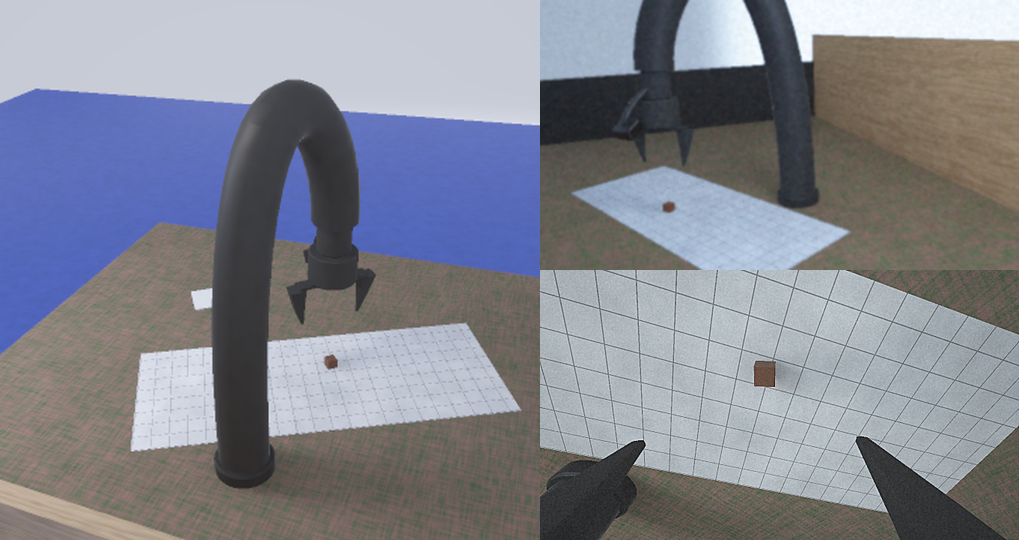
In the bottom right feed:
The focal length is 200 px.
How far from the surface at (829, 335) is the surface at (781, 449)?
Options: 2.6in | 5.2in
5.2in
Let me know the depth of the block located at (765, 373).
Options: 6.6in | 16.3in | 10.4in
6.6in
From the camera, how far is the surface at (960, 350)?
Options: 15.1in | 32.6in | 7.0in
7.0in
How far from the camera would you say the surface at (781, 449) is?
Options: 4.2in | 19.7in | 9.1in
9.1in
please estimate depth for the surface at (799, 393)
Options: 7.8in | 48.0in | 14.2in | 26.1in
7.8in
how far away is the surface at (742, 425) from the camera in this shot
Options: 2.9in | 14.5in | 4.9in | 8.5in
8.5in
